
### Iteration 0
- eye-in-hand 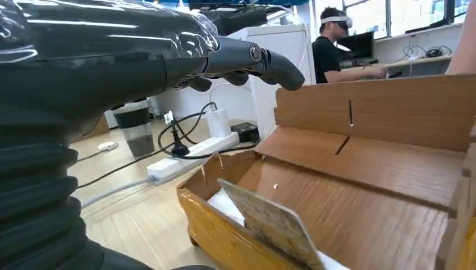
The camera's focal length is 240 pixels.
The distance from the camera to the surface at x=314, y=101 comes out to 25.7 cm.
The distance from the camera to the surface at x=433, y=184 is 16.8 cm.
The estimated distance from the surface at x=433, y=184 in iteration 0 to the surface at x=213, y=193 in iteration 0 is 18.2 cm.
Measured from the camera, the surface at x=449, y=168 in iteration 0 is 17.3 cm away.

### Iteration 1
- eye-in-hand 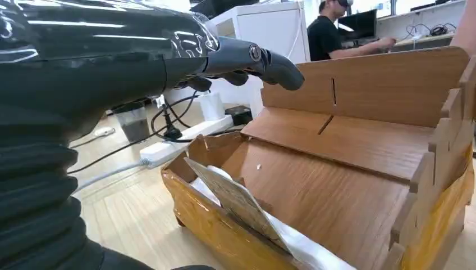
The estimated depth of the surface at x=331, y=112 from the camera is 24.1 cm.

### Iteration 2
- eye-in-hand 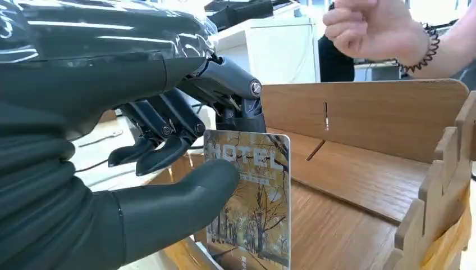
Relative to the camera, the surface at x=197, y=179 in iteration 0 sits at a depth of 23.8 cm.
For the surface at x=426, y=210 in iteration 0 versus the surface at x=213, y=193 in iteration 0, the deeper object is the surface at x=213, y=193 in iteration 0.
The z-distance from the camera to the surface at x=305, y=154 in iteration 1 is 22.5 cm.
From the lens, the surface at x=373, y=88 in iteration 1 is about 20.1 cm away.
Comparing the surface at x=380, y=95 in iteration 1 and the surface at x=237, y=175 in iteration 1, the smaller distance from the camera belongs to the surface at x=380, y=95 in iteration 1.
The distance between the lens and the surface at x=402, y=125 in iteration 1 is 19.5 cm.
